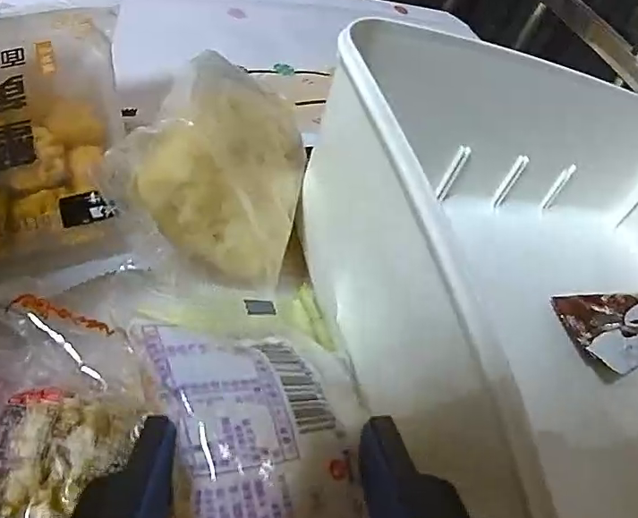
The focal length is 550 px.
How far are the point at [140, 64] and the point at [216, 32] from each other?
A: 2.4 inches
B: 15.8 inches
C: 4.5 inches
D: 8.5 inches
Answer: A: 2.4 inches
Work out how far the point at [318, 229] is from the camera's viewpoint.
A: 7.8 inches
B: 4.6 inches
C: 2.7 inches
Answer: A: 7.8 inches
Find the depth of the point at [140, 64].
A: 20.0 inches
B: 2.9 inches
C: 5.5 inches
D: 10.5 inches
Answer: D: 10.5 inches
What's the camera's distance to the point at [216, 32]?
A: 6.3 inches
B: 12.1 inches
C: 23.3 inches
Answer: B: 12.1 inches
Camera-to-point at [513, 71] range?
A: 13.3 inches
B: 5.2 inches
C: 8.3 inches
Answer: C: 8.3 inches
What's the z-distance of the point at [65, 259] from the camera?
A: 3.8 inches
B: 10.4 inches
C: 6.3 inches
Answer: C: 6.3 inches
